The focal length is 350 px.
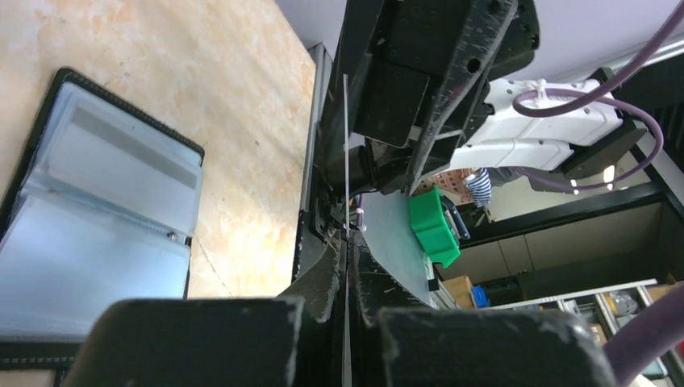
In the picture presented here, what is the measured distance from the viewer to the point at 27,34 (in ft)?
0.63

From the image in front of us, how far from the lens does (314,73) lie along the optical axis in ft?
1.92

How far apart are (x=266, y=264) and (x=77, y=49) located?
0.21m

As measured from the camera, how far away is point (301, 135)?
0.47 metres

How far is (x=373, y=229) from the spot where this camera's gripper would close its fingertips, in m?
0.46

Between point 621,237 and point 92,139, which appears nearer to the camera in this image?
point 92,139

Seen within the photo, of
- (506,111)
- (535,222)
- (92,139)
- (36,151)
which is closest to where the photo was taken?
(36,151)

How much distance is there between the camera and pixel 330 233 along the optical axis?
17.01 inches

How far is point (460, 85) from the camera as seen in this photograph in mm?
183

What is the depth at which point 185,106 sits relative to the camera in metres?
0.29

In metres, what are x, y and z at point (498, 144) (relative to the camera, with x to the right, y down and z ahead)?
(0.181, -0.058, 0.416)

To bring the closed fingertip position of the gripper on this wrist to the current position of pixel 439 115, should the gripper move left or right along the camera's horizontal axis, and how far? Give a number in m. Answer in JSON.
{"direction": "right", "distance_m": 0.047}

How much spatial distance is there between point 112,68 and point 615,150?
522 millimetres

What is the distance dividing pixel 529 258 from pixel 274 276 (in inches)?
188.35

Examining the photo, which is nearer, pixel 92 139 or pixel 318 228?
pixel 92 139

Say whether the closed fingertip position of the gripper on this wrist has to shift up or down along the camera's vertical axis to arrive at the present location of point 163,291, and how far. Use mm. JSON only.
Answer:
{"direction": "down", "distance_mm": 41}

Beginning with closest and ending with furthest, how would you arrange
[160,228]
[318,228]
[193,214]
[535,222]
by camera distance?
[160,228], [193,214], [318,228], [535,222]

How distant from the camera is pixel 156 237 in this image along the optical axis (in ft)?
0.71

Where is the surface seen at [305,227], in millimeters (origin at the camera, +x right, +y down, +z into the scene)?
(-49, 40, 404)

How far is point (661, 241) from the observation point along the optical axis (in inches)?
151.05

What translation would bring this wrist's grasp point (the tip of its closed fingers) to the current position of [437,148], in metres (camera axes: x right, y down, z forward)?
(0.057, -0.048, 0.074)

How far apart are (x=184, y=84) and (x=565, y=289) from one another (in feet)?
15.46

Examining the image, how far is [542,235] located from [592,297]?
109.2 centimetres

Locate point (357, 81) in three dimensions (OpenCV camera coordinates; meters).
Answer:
(0.005, -0.060, 0.186)

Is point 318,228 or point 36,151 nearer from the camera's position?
point 36,151

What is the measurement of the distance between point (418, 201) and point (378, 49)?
2.305 feet

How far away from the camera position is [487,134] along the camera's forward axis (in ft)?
1.24
